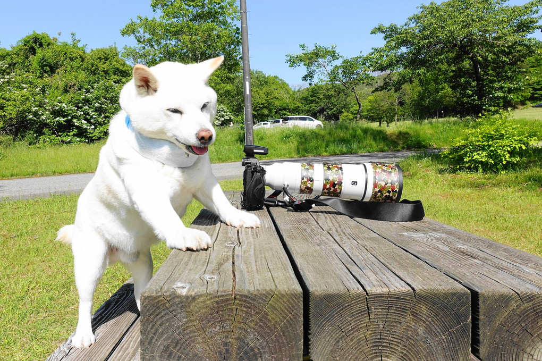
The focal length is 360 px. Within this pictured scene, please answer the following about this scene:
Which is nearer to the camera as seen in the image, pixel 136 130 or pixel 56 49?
pixel 136 130

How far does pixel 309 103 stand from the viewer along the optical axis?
4641 cm

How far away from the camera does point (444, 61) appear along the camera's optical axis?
13148 millimetres

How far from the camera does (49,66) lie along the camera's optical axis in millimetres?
34156

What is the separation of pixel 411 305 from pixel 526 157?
7610 millimetres

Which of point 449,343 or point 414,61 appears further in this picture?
point 414,61

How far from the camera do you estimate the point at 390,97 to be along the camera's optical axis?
4322 cm

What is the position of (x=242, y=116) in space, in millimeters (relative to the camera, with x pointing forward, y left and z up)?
(37156, 3013, 6634)

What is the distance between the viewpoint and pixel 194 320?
853mm

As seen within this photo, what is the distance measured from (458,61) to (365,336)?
15.5 meters

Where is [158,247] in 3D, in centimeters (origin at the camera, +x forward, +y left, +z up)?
(391, 123, -73)

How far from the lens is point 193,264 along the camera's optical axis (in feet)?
3.53

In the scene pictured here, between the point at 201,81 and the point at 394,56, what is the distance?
1223 cm

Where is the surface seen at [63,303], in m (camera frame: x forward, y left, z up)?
(2.82, 1.64, -0.97)

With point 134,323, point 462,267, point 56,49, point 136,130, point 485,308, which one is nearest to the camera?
point 485,308

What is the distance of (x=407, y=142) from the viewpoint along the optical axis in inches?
585

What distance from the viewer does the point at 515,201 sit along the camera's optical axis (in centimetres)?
511

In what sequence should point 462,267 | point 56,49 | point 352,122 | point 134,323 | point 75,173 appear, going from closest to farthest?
point 462,267
point 134,323
point 75,173
point 352,122
point 56,49

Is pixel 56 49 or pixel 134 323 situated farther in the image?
pixel 56 49

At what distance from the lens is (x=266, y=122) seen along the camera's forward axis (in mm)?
30406

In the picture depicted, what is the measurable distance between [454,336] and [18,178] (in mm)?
12330

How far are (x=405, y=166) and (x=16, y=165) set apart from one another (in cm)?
1161

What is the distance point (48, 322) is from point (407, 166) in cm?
749
